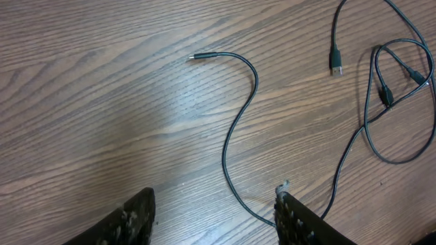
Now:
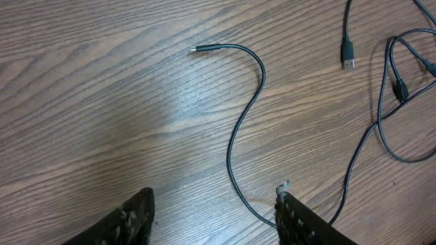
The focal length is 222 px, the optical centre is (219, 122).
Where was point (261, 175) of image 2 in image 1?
[255, 174]
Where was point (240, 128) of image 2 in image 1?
[235, 130]
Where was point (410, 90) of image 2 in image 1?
[395, 95]
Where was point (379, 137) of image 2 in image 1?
[366, 140]
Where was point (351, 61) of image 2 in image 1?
[339, 68]
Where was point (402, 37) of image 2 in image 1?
[387, 46]
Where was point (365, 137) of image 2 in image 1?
[353, 140]
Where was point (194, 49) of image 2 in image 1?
[192, 56]
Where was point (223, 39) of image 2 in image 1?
[219, 48]
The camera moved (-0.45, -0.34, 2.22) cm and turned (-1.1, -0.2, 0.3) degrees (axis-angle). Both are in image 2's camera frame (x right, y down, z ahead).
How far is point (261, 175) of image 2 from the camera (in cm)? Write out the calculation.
Match in image 1: (255, 174)
Lens distortion: small
With the camera's turn undone = (255, 174) rotated by (1.1, 0.2, -0.3) degrees = (256, 169)
Disparity in y = 169 − 175 = -6 px, too small to triangulate
Depth by eye ≈ 31.5 cm
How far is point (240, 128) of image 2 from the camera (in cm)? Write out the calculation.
Match in image 1: (235, 130)
Lens distortion: small
With the camera's turn undone = (235, 130) rotated by (1.1, 0.2, -0.3) degrees = (236, 126)
Disparity in x = 236 − 240 = -4 px, too small to triangulate
Depth by eye ≈ 30.3 cm
